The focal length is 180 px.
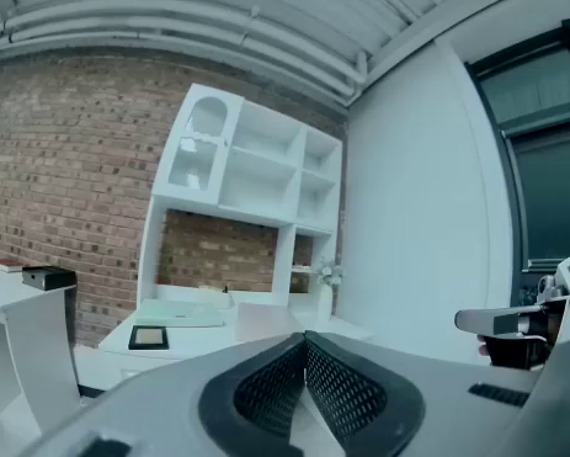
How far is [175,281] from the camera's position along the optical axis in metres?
1.00

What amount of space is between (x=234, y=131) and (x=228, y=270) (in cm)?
80.6

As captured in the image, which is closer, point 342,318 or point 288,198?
point 288,198

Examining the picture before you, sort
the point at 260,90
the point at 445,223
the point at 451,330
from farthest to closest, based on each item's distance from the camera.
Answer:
the point at 260,90 > the point at 445,223 > the point at 451,330

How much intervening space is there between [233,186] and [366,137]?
1.15 meters

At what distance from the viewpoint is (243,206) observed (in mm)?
1133

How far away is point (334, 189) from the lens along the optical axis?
3.853ft

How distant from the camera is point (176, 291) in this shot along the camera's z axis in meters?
0.94

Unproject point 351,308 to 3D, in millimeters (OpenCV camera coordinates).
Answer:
(498, 603, 1272)

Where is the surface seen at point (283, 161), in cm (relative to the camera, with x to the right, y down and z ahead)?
(-0.9, -37.5, 102.2)

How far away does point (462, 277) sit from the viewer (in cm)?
64.2

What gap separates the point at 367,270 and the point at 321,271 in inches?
20.92

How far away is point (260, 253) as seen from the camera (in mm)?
1229

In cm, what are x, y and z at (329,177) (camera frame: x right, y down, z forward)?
(27.7, -32.2, 113.9)

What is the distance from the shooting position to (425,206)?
2.916ft

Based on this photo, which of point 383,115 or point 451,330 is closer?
point 451,330

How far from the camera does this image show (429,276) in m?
0.80

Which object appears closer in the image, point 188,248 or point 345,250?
point 188,248

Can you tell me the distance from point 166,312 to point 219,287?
49.2cm

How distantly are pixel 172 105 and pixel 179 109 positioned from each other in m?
0.06

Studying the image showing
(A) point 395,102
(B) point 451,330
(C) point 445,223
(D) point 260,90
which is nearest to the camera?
(B) point 451,330

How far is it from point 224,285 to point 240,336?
23.31 inches

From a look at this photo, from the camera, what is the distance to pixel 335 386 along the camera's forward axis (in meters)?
0.07
